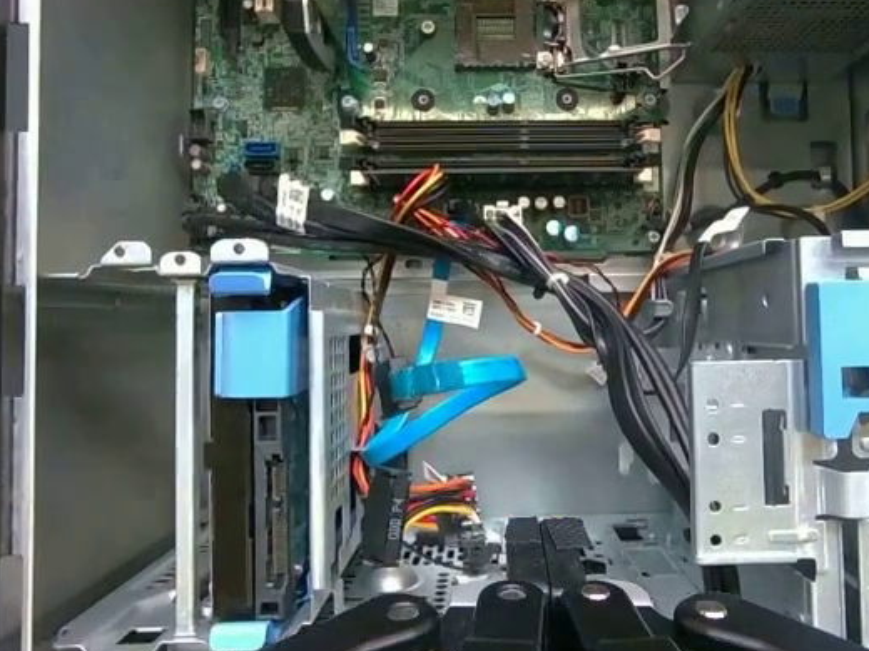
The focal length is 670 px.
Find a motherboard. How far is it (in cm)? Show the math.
Pixel: (390, 32)
Endpoints: (195, 52), (668, 74)
Apparent span = sqrt((668 - 195)^2 + (74 - 52)^2) = 474 px
Real span: about 24.1 cm
Distance from the camera = focal length * real span / apparent span = 670 * 24.1 / 474 = 34.1 cm
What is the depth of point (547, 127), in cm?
33.8
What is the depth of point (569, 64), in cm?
33.9
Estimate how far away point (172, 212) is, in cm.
31.8
